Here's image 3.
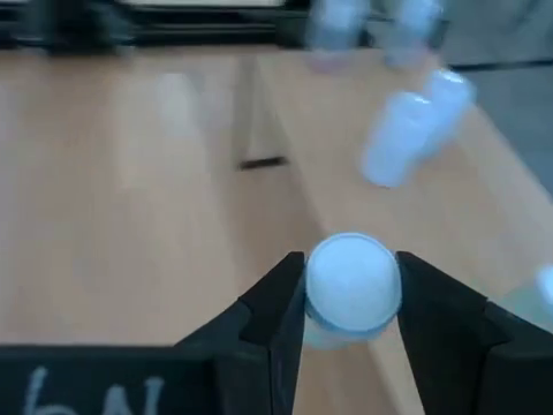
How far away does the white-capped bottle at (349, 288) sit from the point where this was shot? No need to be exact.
Approximately 97 mm
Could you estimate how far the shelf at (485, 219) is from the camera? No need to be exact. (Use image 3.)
Approximately 256 mm
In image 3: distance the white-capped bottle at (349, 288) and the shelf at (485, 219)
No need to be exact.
Approximately 207 mm
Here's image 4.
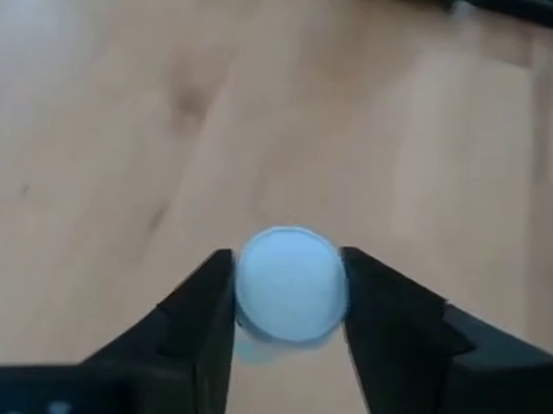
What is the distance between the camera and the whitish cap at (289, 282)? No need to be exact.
Approximately 101 mm
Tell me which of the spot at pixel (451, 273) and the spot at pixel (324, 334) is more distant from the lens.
The spot at pixel (451, 273)
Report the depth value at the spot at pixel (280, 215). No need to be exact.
Approximately 295 mm
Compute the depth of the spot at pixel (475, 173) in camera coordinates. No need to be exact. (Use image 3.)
Approximately 281 mm
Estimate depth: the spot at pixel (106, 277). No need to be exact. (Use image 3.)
Approximately 357 mm
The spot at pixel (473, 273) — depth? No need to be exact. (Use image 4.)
Approximately 296 mm
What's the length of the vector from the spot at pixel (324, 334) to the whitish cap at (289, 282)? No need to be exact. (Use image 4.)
Approximately 13 mm
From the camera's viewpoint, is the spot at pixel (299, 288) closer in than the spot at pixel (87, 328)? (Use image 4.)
Yes
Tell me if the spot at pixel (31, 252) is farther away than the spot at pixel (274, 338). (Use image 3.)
Yes
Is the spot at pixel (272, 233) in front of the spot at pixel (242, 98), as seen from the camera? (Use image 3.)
Yes
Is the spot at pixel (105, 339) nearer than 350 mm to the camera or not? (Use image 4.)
Yes
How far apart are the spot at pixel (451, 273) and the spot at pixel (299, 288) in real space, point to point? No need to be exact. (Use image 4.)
Approximately 223 mm
